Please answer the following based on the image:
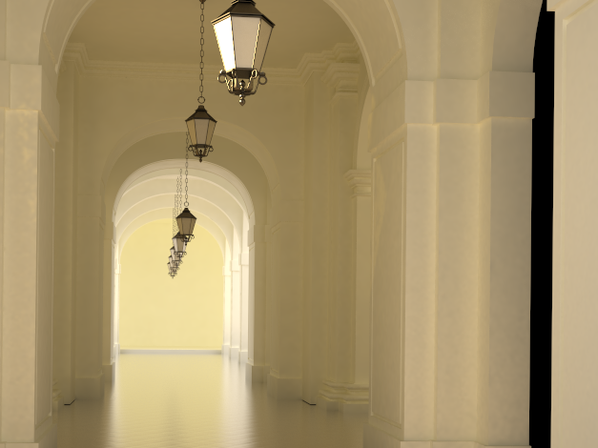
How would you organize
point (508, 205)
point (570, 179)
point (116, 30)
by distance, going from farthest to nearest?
point (116, 30) > point (508, 205) > point (570, 179)

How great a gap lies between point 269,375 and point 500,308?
10139mm

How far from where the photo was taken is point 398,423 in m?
8.52

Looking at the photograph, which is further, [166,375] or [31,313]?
[166,375]

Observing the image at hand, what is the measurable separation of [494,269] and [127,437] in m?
5.50

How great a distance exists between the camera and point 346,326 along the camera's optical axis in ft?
49.4

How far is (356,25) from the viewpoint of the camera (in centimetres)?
982

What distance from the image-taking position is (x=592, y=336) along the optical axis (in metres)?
4.80

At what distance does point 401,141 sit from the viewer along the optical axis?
884 cm

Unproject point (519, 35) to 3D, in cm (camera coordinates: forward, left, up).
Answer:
(835, -208, 177)

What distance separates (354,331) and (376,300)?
18.0 feet

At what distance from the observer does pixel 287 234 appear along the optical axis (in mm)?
16872

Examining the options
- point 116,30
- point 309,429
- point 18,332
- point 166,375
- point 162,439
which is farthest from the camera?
point 166,375

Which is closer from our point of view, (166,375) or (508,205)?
(508,205)

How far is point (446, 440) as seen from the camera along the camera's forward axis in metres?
8.16

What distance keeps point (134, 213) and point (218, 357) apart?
680 cm

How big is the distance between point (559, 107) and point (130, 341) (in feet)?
127

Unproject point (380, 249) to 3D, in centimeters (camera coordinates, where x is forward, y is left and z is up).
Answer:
(937, -89, -29)

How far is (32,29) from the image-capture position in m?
8.03

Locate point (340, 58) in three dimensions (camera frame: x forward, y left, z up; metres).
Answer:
(15.73, -0.73, 2.98)

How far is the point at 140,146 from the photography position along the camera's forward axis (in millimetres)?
21057

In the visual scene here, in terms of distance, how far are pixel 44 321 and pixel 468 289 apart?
14.1ft

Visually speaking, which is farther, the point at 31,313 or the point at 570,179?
the point at 31,313
